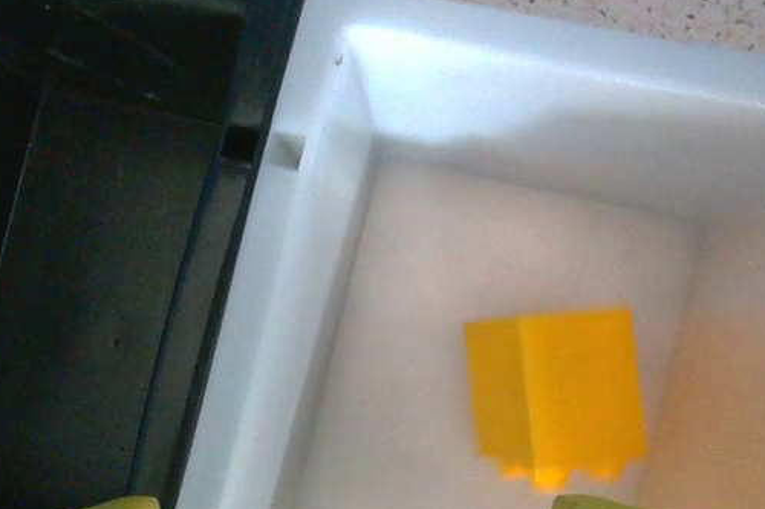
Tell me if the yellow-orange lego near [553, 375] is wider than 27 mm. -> Yep
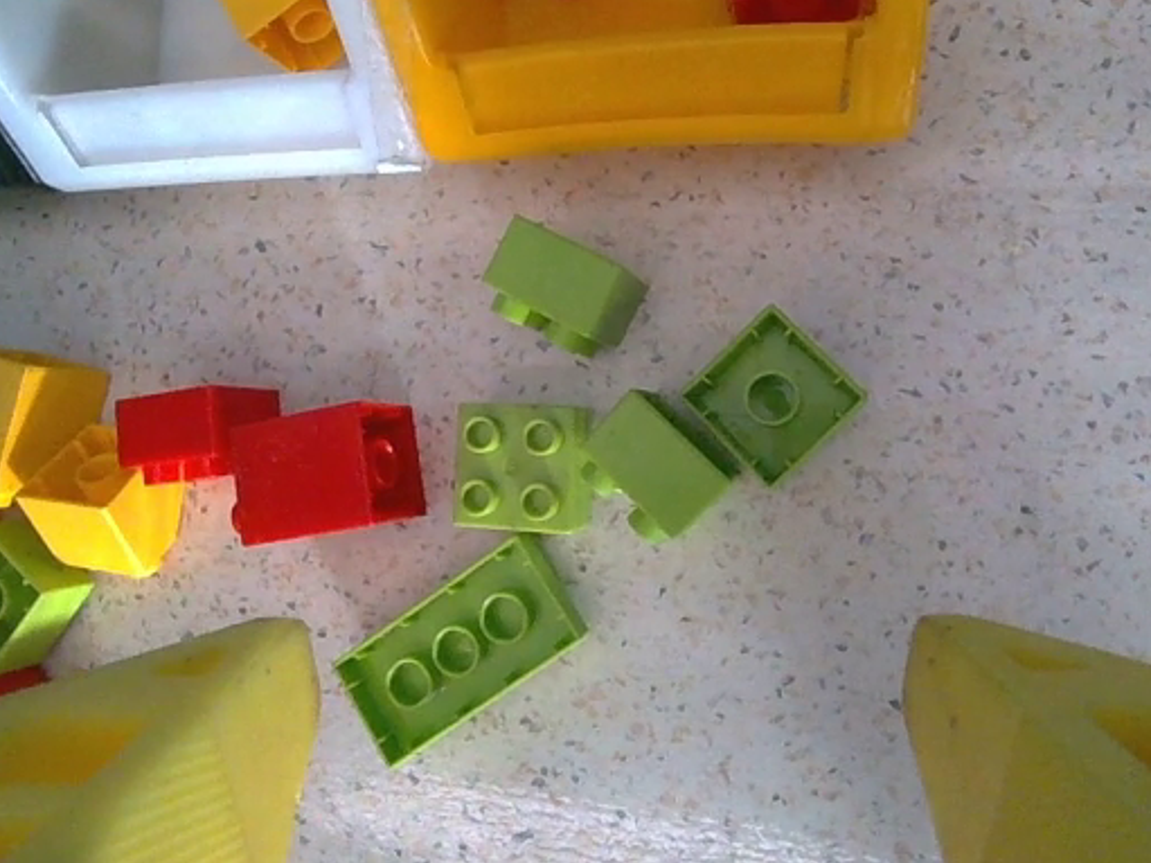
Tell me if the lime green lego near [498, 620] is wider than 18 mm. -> Yep
